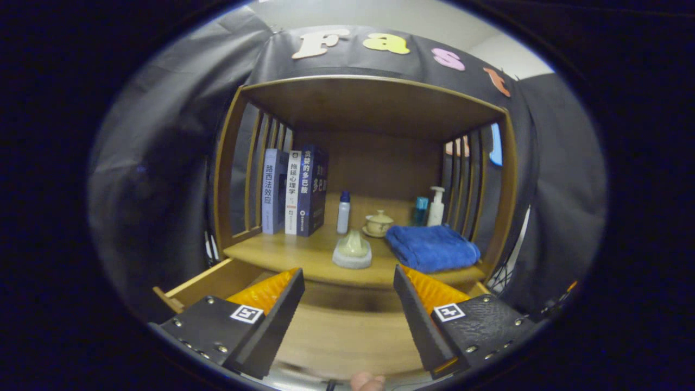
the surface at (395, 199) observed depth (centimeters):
59.7
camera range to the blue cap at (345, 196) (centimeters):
50.8
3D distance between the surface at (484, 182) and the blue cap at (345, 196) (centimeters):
37.5
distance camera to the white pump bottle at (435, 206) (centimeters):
50.0
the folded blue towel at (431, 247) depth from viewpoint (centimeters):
29.7
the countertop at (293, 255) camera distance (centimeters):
33.3
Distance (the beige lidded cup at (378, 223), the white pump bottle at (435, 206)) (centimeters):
19.0
